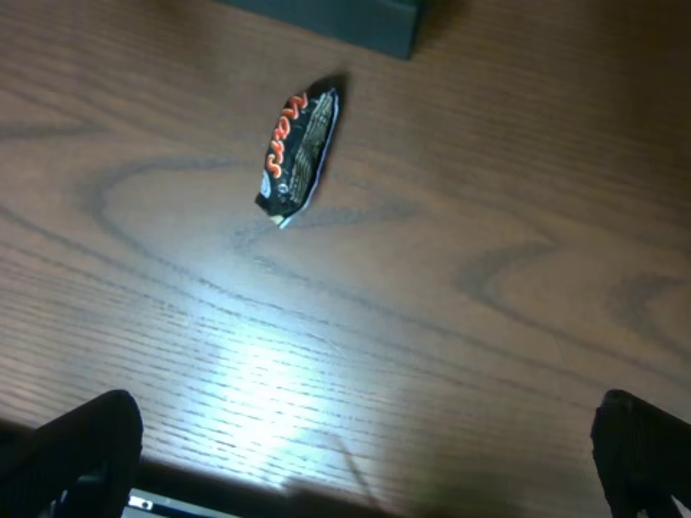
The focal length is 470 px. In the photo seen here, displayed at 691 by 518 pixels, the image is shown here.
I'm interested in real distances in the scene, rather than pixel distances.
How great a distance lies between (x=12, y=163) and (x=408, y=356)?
26.8 cm

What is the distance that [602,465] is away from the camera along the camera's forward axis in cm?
9.2

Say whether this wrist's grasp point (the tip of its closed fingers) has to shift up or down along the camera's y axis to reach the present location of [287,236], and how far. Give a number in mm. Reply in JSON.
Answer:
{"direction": "up", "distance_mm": 48}

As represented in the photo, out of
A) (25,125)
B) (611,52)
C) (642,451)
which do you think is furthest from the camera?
(25,125)

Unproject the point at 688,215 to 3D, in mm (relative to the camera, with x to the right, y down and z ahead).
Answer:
(200, -26, 261)

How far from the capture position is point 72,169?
0.941 feet

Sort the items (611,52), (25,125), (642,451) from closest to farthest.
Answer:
1. (642,451)
2. (611,52)
3. (25,125)

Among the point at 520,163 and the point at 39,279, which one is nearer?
the point at 520,163

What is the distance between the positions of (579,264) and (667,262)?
2.02 inches

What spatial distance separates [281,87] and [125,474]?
0.23 m

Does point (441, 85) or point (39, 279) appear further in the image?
point (39, 279)

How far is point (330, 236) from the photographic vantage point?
280 millimetres

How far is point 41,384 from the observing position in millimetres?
307

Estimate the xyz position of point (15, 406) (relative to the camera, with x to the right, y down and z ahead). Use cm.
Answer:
(-21.5, 9.6, 31.0)

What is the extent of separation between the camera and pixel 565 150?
0.26m

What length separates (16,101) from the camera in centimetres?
28.4

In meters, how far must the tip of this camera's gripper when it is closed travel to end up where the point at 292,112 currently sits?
0.19

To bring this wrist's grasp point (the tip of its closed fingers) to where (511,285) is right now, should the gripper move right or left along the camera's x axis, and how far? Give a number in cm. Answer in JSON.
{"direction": "right", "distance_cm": 9.6}

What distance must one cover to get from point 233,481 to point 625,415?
27.9cm

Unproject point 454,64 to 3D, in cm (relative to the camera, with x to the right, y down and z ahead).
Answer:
(6.2, -11.1, 26.2)

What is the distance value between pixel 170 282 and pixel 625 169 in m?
0.28

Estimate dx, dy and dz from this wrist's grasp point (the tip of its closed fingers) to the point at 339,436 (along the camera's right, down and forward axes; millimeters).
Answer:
(-7, 78, 201)

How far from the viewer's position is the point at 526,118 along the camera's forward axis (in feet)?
0.86

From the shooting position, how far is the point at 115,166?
285 millimetres

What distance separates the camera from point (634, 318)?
10.68 inches

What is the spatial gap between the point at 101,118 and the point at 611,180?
301mm

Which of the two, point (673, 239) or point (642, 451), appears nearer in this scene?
point (642, 451)
